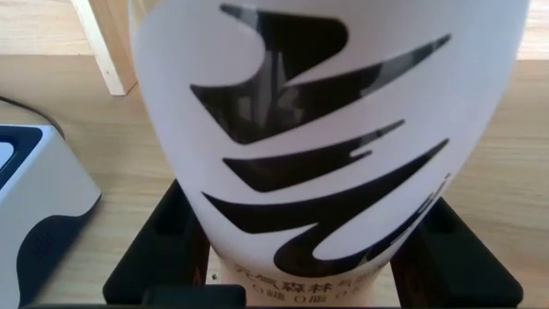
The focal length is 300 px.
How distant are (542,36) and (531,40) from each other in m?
0.01

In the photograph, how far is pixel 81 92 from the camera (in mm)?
338

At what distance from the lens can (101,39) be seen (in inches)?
11.36

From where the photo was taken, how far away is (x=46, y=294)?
0.17 m

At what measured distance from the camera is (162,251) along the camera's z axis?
74 millimetres

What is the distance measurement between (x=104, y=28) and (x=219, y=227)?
0.988 ft

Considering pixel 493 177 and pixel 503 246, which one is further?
pixel 493 177

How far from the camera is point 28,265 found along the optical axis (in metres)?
0.16

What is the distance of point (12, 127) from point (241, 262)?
0.18 meters

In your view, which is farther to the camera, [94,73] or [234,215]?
[94,73]

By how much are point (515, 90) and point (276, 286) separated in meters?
0.35

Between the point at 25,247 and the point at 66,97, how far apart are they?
0.763 feet

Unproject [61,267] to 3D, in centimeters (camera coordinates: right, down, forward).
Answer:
(-13.1, 6.9, 18.1)

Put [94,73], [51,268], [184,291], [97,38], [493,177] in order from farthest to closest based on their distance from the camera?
[94,73] > [97,38] > [493,177] > [51,268] > [184,291]

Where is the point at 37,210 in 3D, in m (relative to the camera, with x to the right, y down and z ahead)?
(-0.130, 0.030, 0.161)

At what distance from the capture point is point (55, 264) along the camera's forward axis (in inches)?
6.92

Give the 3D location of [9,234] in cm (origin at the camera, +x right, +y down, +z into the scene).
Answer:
(-13.1, 3.9, 14.5)

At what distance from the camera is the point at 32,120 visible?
0.985 feet

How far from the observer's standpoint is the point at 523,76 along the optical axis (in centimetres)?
32.7

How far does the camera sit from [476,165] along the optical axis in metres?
0.23

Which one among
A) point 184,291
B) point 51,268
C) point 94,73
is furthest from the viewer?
point 94,73

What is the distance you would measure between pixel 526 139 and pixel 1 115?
1.658 feet

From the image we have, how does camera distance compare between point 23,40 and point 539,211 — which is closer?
point 539,211
